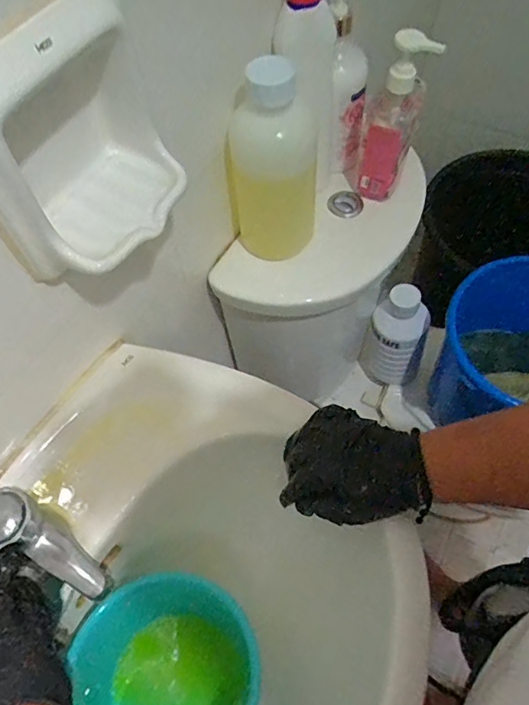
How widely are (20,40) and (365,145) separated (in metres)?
0.465

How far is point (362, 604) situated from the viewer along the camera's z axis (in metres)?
0.467

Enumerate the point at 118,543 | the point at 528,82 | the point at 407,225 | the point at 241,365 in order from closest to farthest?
the point at 118,543 < the point at 528,82 < the point at 407,225 < the point at 241,365

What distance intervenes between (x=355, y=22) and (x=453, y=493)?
0.564 m

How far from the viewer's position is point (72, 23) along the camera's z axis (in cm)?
29.2

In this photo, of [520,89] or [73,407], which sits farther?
[520,89]

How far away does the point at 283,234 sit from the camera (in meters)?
0.643

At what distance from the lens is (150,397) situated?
0.485 m

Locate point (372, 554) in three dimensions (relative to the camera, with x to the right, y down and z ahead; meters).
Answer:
(0.103, 0.192, 0.469)

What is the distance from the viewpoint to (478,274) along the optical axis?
31.11 inches

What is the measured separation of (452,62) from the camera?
2.004 feet

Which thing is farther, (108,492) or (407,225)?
(407,225)

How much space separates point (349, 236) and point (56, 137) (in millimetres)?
423

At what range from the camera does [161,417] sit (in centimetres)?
48.1

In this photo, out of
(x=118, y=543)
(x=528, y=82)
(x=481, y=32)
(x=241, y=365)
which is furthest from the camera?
(x=241, y=365)

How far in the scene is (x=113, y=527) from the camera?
445 mm

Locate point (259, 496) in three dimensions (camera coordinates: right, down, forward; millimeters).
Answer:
(-5, 141, 483)

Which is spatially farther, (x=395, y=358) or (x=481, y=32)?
(x=395, y=358)

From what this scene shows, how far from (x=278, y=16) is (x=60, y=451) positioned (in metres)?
0.500

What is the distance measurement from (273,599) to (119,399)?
24.5 cm

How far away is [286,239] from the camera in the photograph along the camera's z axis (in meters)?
0.652

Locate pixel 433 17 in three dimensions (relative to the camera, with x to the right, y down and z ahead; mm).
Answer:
(191, -380, 559)

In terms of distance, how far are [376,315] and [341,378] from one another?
0.667 feet
